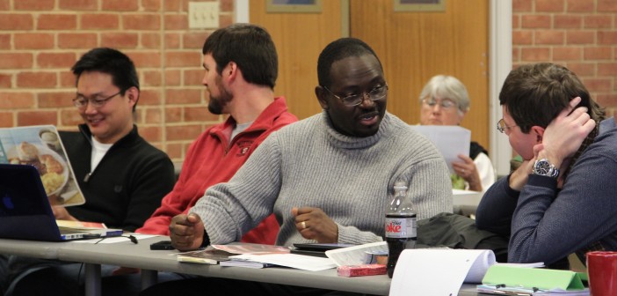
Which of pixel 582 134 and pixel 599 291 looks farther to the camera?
pixel 582 134

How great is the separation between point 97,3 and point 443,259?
5.20 m

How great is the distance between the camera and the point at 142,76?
29.7 ft

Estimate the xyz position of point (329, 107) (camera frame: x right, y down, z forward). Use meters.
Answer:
(0.06, -0.12, 5.54)

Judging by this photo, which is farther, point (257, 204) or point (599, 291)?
point (257, 204)

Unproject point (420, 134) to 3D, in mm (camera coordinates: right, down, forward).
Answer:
(323, -39, 5474)

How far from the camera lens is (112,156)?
7255mm

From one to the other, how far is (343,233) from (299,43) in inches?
183

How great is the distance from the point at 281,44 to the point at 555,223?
18.1ft

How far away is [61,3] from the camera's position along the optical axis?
8.79 m

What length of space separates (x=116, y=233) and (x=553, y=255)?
1875mm

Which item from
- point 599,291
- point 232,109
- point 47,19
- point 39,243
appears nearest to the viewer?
point 599,291

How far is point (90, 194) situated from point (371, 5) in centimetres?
321

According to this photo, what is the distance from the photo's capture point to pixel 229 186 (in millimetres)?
5522

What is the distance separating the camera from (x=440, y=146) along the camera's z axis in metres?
8.44

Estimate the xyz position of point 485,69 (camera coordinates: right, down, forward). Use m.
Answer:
(0.96, -0.43, 10.34)

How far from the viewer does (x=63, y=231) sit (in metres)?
5.66

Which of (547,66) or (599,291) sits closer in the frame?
(599,291)

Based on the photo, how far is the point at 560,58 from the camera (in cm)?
1045

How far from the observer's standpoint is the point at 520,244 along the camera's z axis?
14.1 feet

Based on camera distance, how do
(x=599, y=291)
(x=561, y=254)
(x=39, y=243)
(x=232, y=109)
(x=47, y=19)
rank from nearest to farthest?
(x=599, y=291)
(x=561, y=254)
(x=39, y=243)
(x=232, y=109)
(x=47, y=19)

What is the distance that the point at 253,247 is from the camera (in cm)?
509

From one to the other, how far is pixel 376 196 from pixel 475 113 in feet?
16.9
